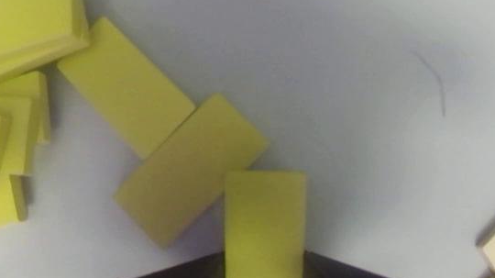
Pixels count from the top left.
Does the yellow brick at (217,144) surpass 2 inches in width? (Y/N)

N

